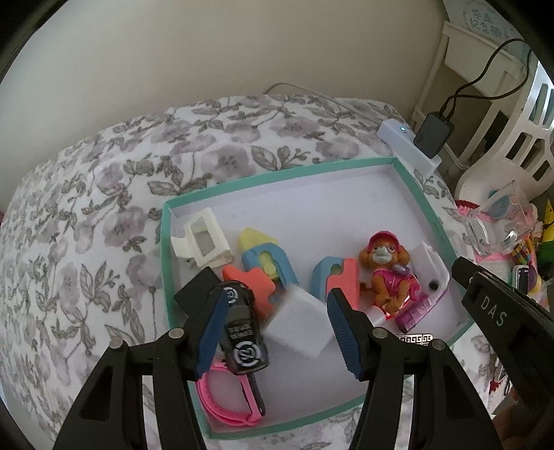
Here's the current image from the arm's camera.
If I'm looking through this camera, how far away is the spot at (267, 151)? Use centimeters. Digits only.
26.6
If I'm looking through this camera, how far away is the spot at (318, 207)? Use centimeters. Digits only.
22.9
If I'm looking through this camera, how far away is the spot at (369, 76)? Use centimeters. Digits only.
33.6
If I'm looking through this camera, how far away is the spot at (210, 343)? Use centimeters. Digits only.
7.9
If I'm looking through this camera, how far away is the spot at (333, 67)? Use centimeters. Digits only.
32.6
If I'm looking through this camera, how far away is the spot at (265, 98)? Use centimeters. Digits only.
34.5
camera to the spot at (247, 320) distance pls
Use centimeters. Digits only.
13.6
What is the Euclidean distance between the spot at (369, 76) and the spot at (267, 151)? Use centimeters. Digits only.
33.3
